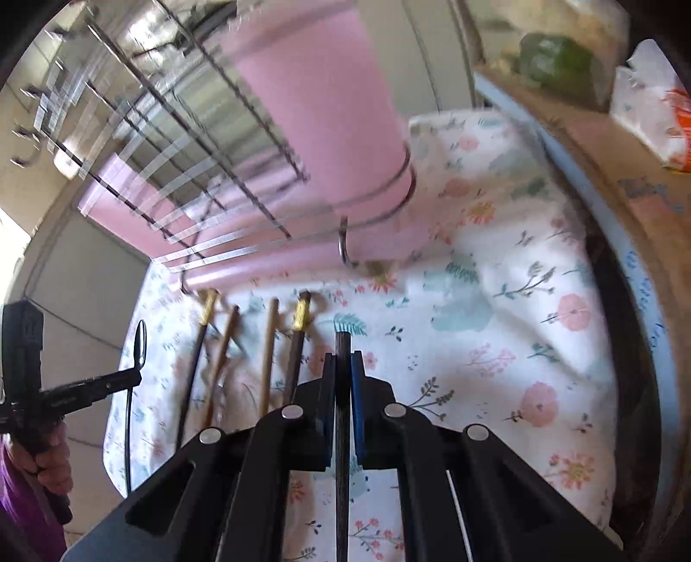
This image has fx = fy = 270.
the point at 299,99 z-depth - 9 cm
the point at 271,338 distance to camera - 18 cm
the single dark chopstick at 342,424 camera range - 11 cm
the point at 389,494 z distance from camera - 11 cm
camera depth of the point at 457,269 - 16 cm
